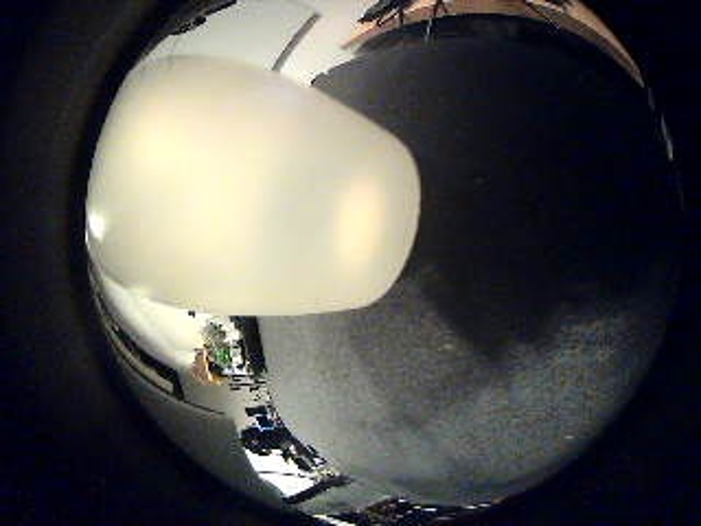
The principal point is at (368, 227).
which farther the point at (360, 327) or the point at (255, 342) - The point at (255, 342).
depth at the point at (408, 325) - 5.2 centimetres.
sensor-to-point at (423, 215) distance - 5.5 centimetres.
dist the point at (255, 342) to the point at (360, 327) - 63.9 centimetres.
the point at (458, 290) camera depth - 4.3 centimetres.
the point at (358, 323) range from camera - 7.0 centimetres.
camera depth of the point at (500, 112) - 3.9 centimetres.
